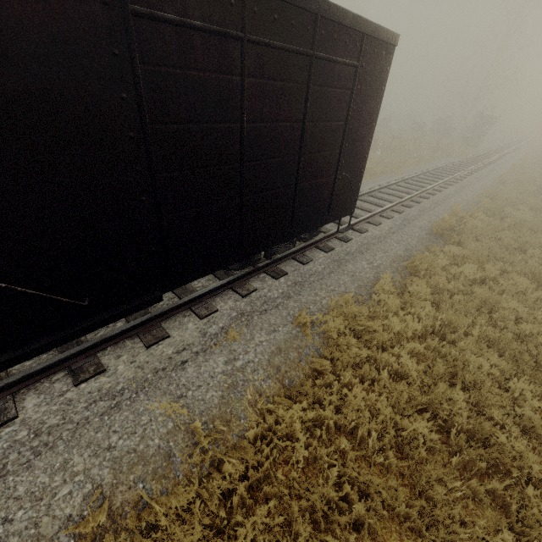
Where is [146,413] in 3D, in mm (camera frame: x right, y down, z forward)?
(-1738, 1986, 3771)

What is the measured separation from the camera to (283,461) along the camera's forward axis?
3865 mm

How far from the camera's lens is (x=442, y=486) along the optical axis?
11.8 feet

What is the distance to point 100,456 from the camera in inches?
130

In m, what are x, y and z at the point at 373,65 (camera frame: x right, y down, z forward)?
(1.96, -3.92, 5.17)

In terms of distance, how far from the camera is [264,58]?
137 inches

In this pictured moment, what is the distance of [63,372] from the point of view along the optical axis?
4.05 m

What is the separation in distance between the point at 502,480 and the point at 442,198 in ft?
41.7

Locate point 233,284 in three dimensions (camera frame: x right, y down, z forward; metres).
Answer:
(-0.84, 0.29, 6.04)

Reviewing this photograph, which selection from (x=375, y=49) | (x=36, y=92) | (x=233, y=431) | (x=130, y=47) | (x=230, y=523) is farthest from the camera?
(x=375, y=49)

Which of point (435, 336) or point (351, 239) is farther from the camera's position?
point (351, 239)

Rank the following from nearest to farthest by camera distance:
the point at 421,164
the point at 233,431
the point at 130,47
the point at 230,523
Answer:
the point at 130,47
the point at 230,523
the point at 233,431
the point at 421,164

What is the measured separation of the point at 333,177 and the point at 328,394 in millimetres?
4309

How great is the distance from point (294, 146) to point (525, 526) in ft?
19.9

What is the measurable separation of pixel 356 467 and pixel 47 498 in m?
3.56

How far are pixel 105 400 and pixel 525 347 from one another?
301 inches

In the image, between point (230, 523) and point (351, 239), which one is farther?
point (351, 239)

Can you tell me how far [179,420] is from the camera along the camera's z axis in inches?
148

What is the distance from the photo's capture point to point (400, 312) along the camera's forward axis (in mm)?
5914

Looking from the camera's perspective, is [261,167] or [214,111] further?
[261,167]

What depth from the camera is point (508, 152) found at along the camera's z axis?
30484 millimetres

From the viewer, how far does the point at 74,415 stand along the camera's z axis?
11.8 ft
